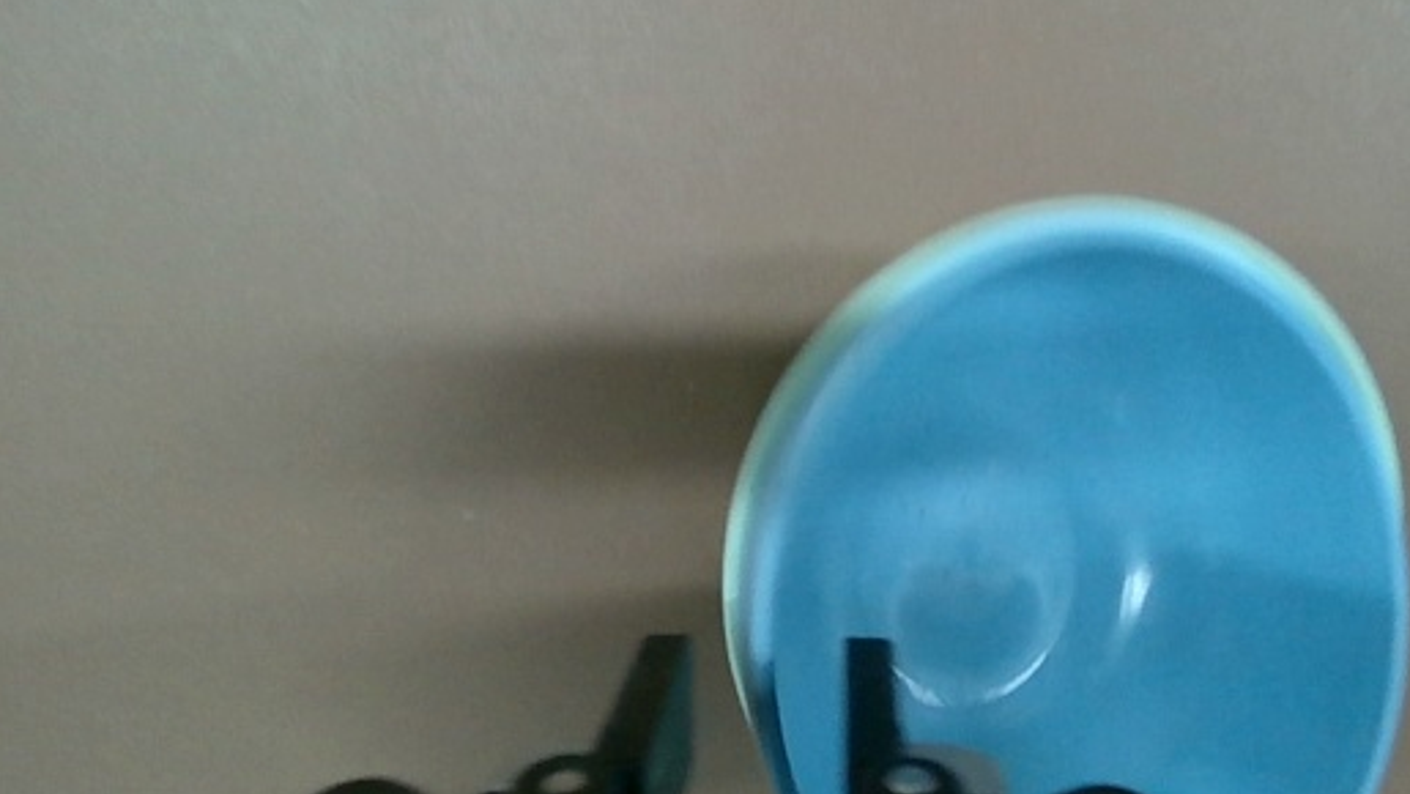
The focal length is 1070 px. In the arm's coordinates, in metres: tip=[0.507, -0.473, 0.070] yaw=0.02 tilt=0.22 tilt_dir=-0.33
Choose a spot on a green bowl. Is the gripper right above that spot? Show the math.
Green bowl: at (751, 551)
Where the gripper would land: (766, 703)
Gap right in the image: about 0.000 m
Gap up in the image: about 0.019 m
Image right, in the arm's axes = (cos(yaw), sin(yaw)) = (cos(0.02), sin(0.02)) = (1.000, 0.020)
Image up, in the arm's axes = (-sin(yaw), cos(yaw)) = (-0.020, 1.000)
Move = gap right * image right + gap up * image up = 0.000 * (1.000, 0.020) + 0.019 * (-0.020, 1.000) = (0.000, 0.019) m
Target = tip + move = (0.507, -0.473) + (0.000, 0.019) = (0.507, -0.454) m
Length of the move = sqrt(0.000^2 + 0.019^2) = 0.019 m
Lined up (within 0.02 m)? 0.019 < 0.02, so yes
